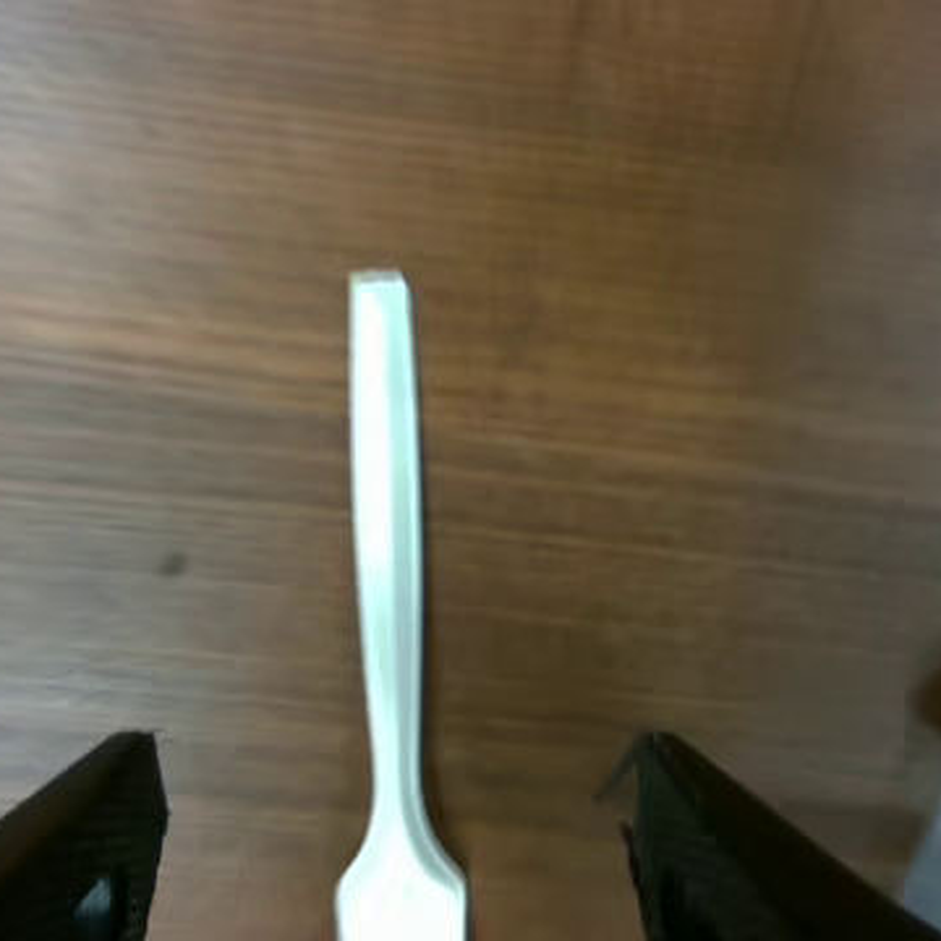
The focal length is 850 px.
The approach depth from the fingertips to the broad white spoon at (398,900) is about 4.8 centimetres.
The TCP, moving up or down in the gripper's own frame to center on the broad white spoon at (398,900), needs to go 8.5 centimetres down.
